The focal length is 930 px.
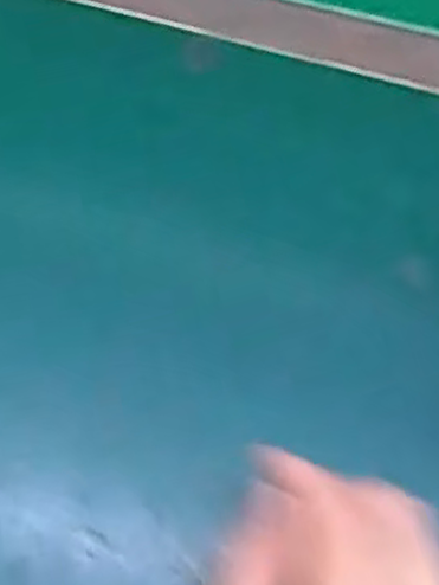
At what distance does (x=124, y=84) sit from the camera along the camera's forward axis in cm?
50.4

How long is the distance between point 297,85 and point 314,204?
2.75 inches

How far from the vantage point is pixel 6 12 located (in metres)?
0.52

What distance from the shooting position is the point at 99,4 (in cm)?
54.2

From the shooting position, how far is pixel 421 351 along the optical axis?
485mm

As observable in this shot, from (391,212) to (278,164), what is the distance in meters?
0.07

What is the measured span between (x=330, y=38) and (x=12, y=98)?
193 millimetres

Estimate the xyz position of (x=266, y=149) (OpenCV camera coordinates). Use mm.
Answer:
(26, -78, 504)

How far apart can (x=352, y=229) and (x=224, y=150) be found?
7.9 cm

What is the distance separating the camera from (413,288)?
49.5 cm

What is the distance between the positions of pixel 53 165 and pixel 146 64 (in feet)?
0.26

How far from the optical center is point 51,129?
0.50 meters

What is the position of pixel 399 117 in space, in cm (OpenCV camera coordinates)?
(10.0, -9.8, 52.3)

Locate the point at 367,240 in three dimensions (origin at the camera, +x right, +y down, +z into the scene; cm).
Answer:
(7.7, -2.8, 50.3)

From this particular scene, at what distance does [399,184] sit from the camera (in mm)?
511

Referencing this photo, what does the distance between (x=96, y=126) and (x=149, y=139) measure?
0.099 feet

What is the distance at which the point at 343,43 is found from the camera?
0.55 m

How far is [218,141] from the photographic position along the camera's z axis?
0.50m
